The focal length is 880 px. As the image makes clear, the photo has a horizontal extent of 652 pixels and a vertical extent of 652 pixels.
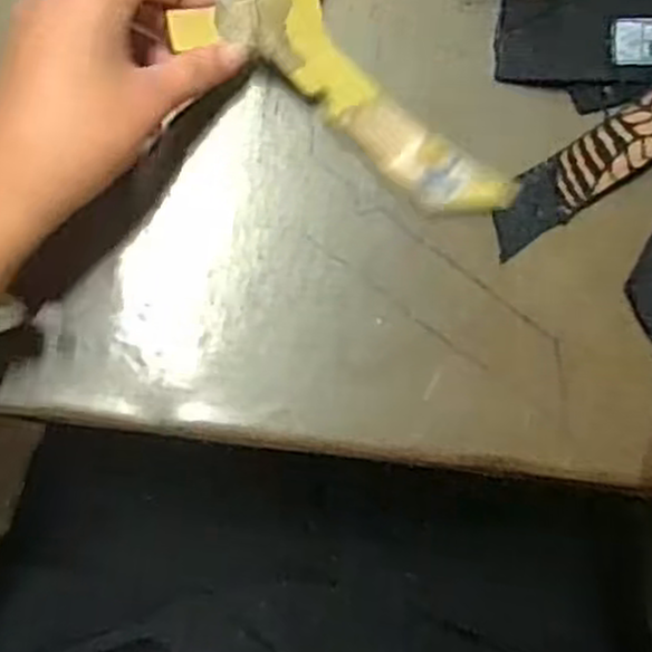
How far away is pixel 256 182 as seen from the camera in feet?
1.218

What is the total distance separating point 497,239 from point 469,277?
0.020 meters

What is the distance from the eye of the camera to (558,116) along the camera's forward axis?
38.8cm

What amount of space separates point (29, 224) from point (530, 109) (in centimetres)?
22.2

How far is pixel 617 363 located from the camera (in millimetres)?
377

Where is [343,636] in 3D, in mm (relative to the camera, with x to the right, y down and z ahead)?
(6, 150, 475)

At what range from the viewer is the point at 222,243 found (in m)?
0.368

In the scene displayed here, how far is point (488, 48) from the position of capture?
389 mm

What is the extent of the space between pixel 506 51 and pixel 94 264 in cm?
20.4

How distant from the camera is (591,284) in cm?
38.1

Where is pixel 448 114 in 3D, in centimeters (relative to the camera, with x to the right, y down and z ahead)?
(5.3, -9.3, 38.2)

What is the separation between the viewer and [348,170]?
0.375 m

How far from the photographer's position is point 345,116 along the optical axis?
37.2 centimetres

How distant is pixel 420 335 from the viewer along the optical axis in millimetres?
375

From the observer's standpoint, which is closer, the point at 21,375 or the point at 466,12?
the point at 21,375

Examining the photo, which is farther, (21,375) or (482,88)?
(482,88)

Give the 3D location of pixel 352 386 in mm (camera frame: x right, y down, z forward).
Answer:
(10, 23, 369)

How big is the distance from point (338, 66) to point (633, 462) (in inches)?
7.73

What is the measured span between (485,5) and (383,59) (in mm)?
54

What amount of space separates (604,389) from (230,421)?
5.91 inches
